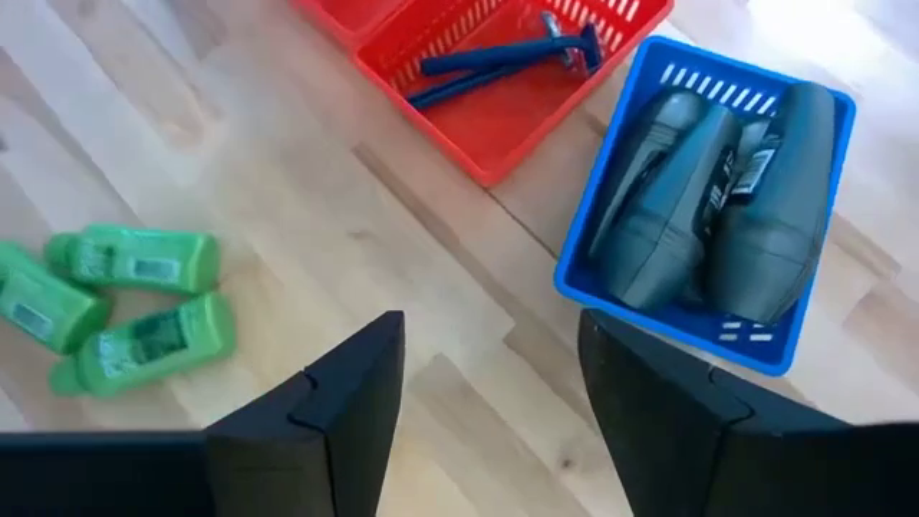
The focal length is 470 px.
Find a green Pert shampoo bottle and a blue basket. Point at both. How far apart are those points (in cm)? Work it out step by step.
Green Pert shampoo bottle: pixel (109, 256), depth ~ 26.8 cm
Blue basket: pixel (744, 86), depth ~ 25.6 cm
Difference in the image plane ~ 37.2 cm
Depth difference = 26.8 - 25.6 = 1.2 cm
Total distance = sqrt(difference in the image plane**2 + depth difference**2) = sqrt(37.2**2 + 1.2**2) = 37.2 cm
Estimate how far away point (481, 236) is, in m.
0.291
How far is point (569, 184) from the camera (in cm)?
29.6
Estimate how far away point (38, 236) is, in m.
0.304
